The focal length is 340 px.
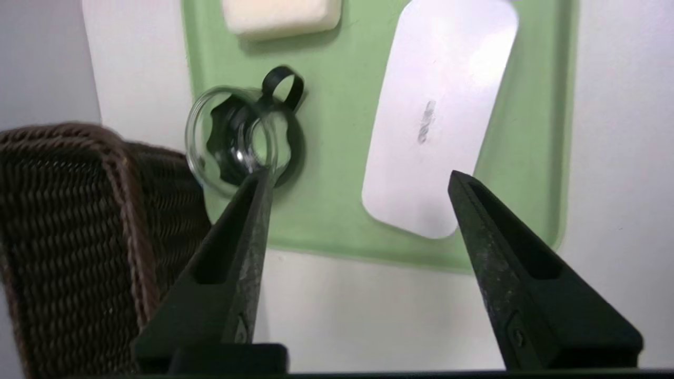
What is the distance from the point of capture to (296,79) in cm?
23.7

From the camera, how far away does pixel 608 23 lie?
6.53 inches

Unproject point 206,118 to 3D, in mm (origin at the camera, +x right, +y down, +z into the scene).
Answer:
(-94, -53, 245)

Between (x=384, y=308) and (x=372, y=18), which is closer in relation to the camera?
(x=372, y=18)

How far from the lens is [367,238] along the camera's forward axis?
24.7cm

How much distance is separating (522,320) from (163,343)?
7.6 centimetres

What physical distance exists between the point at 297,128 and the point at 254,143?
0.037 m

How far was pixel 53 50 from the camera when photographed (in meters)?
0.332

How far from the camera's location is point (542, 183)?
0.622 ft

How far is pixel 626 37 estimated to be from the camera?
0.164 metres

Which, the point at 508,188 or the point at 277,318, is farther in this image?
the point at 277,318

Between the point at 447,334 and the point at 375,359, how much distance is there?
0.064m

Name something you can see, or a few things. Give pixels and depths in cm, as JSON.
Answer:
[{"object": "cup", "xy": [241, 142], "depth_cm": 25.5}, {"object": "dark basket", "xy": [69, 210], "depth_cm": 33.2}]

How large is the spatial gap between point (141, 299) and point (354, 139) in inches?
7.05

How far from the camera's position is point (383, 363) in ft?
0.853

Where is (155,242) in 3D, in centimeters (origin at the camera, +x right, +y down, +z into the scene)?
(-12.3, 3.4, 23.0)

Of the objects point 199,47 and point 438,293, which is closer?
point 438,293

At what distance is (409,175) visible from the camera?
19.2 cm
